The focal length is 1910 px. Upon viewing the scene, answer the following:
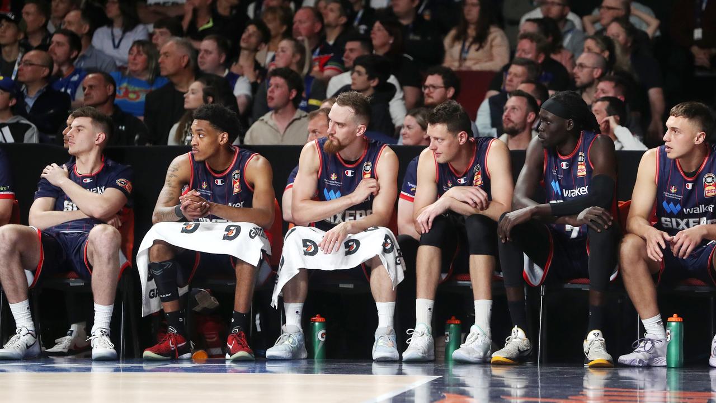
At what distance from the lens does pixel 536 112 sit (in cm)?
1502

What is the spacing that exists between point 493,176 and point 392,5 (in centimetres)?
903

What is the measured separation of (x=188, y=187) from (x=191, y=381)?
403cm

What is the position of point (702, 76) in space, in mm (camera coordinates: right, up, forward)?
(3472, 1255, 19266)

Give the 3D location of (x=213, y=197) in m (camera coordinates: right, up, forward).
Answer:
(-0.94, 0.03, 12.52)

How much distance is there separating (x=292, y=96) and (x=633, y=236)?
6.27m

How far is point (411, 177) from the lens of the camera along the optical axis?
40.9 ft

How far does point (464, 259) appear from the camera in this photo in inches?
465

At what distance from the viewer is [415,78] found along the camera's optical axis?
1856cm

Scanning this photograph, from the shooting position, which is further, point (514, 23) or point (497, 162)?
point (514, 23)

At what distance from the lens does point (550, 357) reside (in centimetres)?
1282

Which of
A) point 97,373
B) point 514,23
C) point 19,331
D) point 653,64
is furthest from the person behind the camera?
point 514,23

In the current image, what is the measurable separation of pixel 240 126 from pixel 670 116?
3.02 meters

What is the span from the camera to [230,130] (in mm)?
12570

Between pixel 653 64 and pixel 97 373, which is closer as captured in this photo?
pixel 97 373

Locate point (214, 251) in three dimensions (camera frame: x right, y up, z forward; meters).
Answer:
(-0.87, -0.30, 11.55)

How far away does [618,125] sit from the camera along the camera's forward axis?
14492 millimetres

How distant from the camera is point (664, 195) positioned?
1137cm

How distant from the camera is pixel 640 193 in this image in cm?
1132

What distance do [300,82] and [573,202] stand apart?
6111 mm

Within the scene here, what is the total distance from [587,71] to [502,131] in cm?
101

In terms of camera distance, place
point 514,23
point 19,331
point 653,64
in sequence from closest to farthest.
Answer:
point 19,331, point 653,64, point 514,23

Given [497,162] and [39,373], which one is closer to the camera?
[39,373]
